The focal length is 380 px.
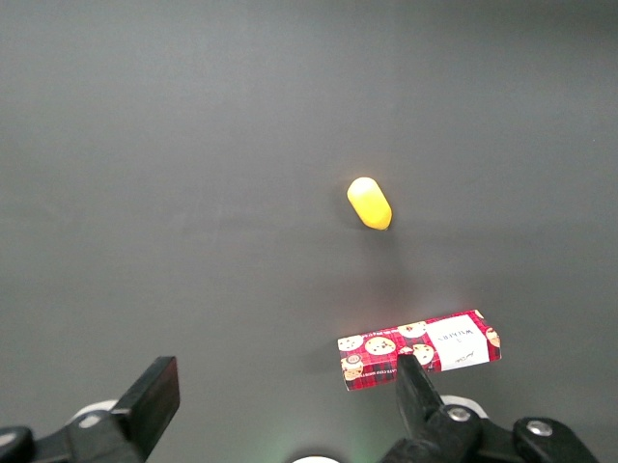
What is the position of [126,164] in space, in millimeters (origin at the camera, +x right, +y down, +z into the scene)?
(-284, -111, 571)

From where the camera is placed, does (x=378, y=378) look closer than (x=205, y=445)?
Yes

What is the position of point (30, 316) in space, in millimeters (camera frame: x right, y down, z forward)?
(-470, 134, 622)

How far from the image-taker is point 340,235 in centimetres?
59.7

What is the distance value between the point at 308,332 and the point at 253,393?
0.504 ft

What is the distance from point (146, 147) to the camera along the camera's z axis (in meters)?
0.565

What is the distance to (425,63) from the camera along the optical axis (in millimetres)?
536

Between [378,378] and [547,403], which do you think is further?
[547,403]

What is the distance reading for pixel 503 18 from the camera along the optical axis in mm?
523

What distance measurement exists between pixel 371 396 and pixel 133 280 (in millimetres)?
454

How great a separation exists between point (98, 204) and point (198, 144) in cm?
18.6

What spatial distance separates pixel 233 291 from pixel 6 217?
35.8 cm

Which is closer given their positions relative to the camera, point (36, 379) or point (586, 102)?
point (586, 102)

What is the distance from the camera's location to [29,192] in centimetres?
57.9

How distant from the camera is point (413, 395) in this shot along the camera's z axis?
11.7 centimetres

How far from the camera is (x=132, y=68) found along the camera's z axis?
1.766 ft

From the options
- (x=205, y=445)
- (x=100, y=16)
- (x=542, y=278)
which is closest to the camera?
(x=100, y=16)

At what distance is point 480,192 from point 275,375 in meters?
0.456

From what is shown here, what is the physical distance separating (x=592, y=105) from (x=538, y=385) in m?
0.468

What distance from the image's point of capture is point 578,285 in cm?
61.4

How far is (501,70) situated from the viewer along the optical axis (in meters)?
0.540

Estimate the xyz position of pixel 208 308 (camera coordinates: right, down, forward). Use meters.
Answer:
(-0.173, 0.120, 0.624)

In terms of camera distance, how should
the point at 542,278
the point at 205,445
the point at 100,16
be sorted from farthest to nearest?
the point at 205,445, the point at 542,278, the point at 100,16
